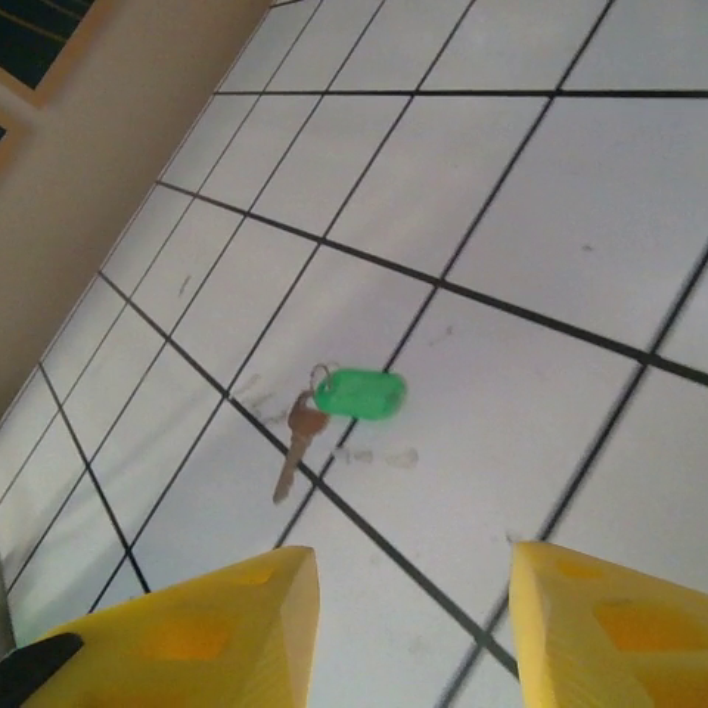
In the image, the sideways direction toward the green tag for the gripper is left.
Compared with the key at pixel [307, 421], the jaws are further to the right in the image.
